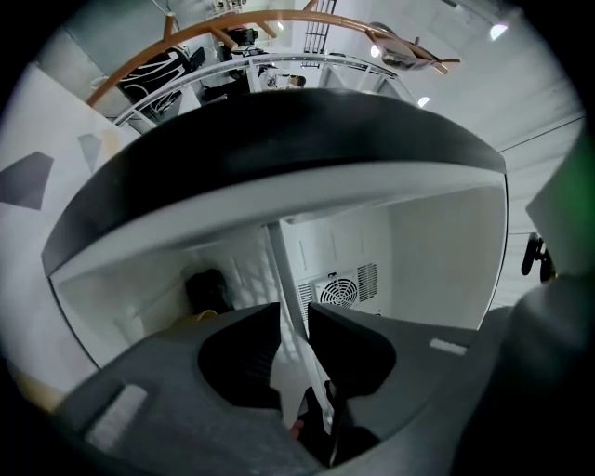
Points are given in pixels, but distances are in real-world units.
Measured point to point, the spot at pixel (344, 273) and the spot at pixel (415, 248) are 0.142 m apart.
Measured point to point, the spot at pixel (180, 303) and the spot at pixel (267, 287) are 0.146 m apart.
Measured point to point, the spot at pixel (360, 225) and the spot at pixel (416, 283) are 0.162 m apart.
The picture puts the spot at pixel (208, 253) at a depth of 0.222 m.
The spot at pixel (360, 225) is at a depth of 0.255 m.
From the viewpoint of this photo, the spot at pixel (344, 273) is 0.266 m away.
